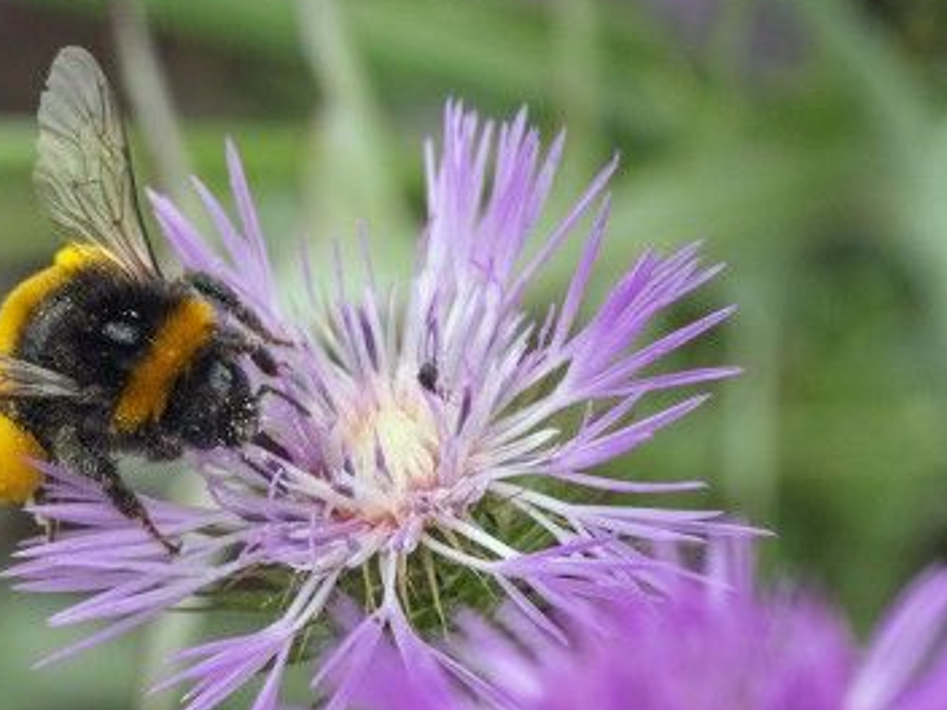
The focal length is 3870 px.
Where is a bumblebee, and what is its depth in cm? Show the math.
Position in the image: (79, 337)
Opposite edges: (9, 504), (111, 90)
Size in the image = sqrt((111 - 9)^2 + (504 - 90)^2) = 426 px
True size: about 2.1 cm
Distance from the camera = focal length * true size / size in the image = 3870 * 2.1 / 426 = 19.1 cm
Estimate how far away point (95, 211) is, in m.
0.199
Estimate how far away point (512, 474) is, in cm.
17.3
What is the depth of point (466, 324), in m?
0.177
